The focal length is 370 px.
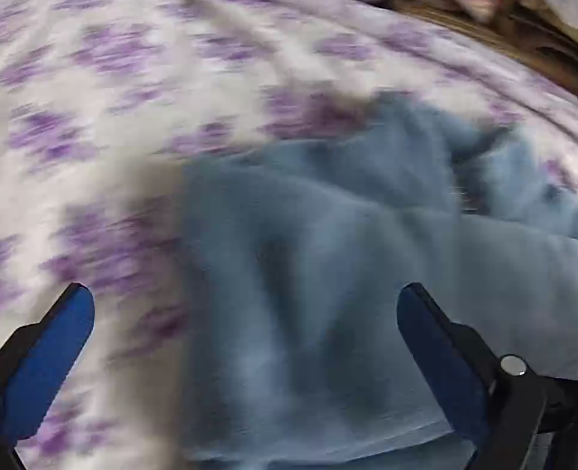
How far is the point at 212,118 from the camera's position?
0.792ft

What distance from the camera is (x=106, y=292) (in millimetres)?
168

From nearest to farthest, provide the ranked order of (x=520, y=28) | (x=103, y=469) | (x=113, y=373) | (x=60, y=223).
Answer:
(x=103, y=469) → (x=113, y=373) → (x=60, y=223) → (x=520, y=28)

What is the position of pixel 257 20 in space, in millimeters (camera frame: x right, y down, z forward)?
(-24, -189, 289)

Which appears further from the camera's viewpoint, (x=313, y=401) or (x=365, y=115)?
(x=365, y=115)

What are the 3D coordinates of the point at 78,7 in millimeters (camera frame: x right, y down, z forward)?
(-189, -204, 250)

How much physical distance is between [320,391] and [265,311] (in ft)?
0.142

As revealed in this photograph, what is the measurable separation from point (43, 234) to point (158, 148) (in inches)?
3.59

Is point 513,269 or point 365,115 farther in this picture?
point 365,115

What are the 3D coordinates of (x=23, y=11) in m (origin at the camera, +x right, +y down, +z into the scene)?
(-0.252, -0.208, 0.237)

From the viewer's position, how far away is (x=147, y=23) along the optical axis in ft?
0.865

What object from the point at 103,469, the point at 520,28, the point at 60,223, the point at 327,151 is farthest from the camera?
the point at 520,28

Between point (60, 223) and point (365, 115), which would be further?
point (365, 115)

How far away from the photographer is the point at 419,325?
10.5cm

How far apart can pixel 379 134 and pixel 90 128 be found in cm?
18.8

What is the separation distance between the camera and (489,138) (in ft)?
0.861

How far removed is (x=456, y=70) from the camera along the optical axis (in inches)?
11.92

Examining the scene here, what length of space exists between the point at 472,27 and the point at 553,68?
0.536 feet

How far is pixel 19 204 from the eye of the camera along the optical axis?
0.167m

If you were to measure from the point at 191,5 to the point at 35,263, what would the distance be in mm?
274

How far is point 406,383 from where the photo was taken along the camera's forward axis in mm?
145

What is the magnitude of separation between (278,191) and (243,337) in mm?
75

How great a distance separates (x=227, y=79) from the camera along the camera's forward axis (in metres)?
0.258
